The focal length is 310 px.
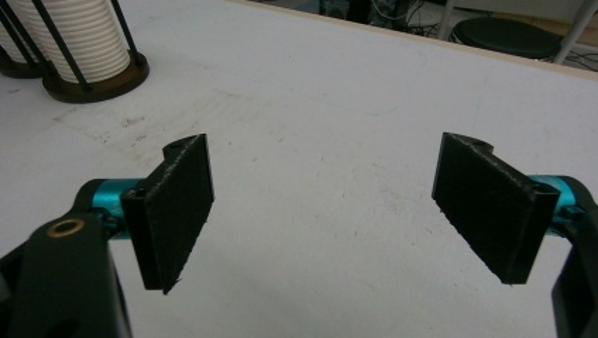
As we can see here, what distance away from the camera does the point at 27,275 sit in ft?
0.17

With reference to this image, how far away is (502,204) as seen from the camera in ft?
0.26

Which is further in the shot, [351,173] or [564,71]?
[564,71]

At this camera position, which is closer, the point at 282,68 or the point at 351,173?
the point at 351,173

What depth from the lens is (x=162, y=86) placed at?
0.34m

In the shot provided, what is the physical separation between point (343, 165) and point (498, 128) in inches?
6.28

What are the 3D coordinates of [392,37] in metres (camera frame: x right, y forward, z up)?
(0.135, 0.437, 0.188)

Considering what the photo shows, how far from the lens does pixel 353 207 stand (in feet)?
0.72

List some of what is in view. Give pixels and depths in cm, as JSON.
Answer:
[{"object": "bare table", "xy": [339, 106], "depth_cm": 31.3}]

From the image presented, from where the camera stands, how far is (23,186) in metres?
0.24

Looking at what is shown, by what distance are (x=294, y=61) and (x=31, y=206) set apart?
29.7 centimetres

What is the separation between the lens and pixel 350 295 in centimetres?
17.6

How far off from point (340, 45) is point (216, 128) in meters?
0.23

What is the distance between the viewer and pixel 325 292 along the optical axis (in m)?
0.18

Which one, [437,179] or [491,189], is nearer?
[491,189]

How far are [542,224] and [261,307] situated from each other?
14.3 cm

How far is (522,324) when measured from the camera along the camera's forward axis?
165 millimetres

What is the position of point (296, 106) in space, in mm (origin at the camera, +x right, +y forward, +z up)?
(-2, 313, 63)
